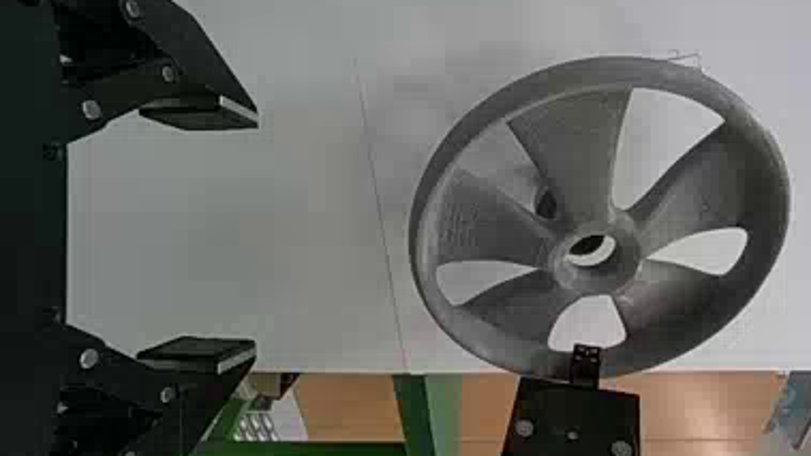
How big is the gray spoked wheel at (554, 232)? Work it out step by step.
True size: about 27.3 cm
Opposite edges: (415, 279), (780, 157)
Apparent size = sqrt((780 - 415)^2 + (279 - 157)^2) = 385 px
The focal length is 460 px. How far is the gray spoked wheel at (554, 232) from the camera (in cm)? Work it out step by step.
Distance from the camera = focal length * true size / apparent size = 460 * 27.3 / 385 = 32.6 cm
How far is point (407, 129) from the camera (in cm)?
46.5
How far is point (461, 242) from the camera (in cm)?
38.7
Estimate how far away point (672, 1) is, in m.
0.395
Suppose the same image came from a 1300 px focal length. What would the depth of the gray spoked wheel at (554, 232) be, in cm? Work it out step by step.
Distance from the camera = focal length * true size / apparent size = 1300 * 27.3 / 385 = 92.2 cm
